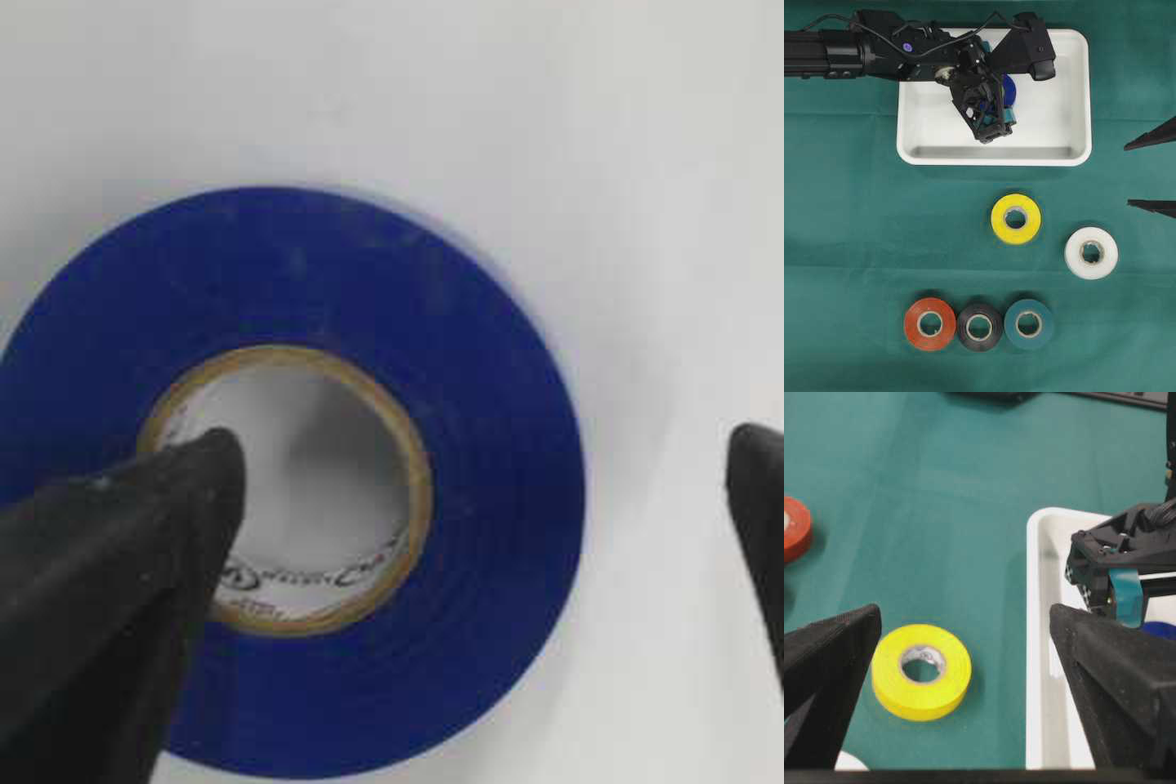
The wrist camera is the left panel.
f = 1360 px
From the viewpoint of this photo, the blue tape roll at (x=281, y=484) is 18cm away.
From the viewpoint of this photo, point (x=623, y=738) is 19cm away.
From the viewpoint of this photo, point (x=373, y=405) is 16cm away.
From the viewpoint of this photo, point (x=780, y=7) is 18cm away.
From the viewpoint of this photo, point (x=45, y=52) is 18cm away.
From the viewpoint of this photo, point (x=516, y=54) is 18cm away.
